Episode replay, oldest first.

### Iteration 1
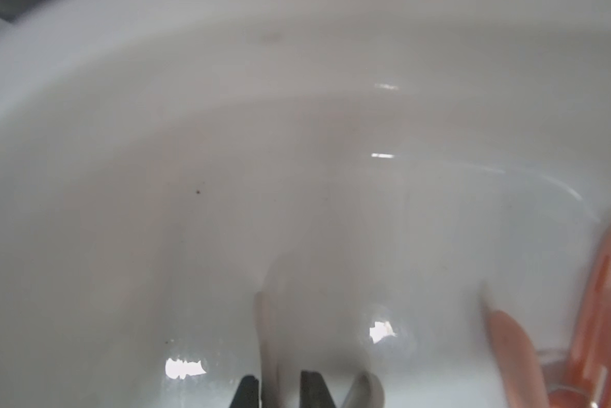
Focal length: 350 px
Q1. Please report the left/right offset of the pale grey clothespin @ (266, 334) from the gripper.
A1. 0.4 centimeters to the left to line up with the pale grey clothespin @ (266, 334).


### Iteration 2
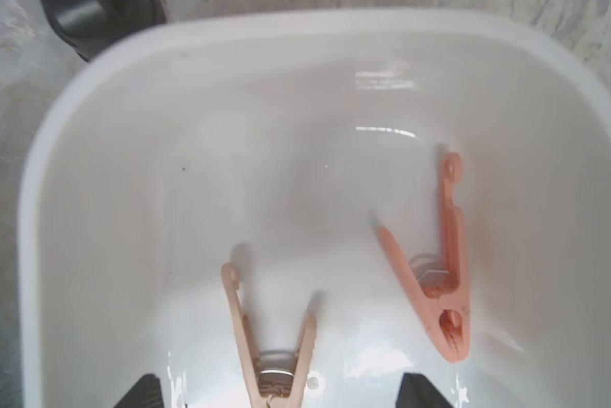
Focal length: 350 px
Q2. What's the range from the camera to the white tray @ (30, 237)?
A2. Around 9.2 centimeters.

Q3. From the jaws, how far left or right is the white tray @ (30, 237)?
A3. My estimate is 6.7 centimeters to the left.

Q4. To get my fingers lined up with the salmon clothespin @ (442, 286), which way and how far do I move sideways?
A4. From here, 6.8 centimeters to the right.

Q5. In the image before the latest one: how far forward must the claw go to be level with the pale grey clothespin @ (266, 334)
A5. Something like 1.2 centimeters.


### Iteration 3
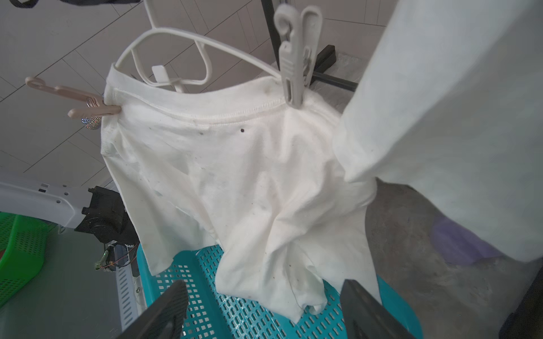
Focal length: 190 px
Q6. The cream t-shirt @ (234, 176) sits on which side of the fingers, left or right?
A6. My answer: left.


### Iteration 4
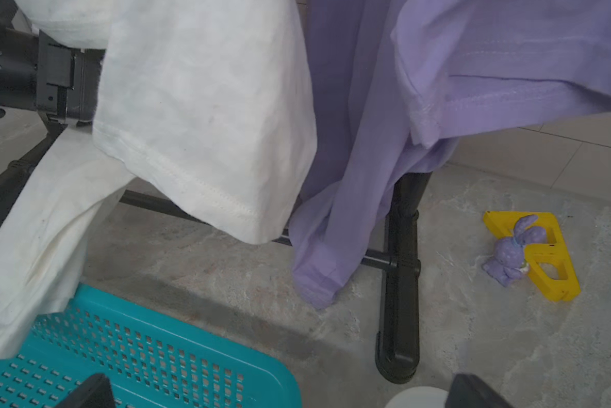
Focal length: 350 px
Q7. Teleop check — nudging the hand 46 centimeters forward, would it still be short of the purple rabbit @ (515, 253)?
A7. no

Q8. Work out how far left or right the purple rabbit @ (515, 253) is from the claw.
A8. About 27.4 centimeters to the right, I think.

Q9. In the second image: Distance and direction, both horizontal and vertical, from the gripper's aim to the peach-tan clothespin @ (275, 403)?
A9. The move is 0.2 centimeters to the left and 5.7 centimeters down.

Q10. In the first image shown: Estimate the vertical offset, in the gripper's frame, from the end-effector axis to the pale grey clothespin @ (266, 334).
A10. Target offset 0.7 centimeters up.

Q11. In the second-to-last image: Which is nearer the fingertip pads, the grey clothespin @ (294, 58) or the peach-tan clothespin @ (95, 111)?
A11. The grey clothespin, it's closer.

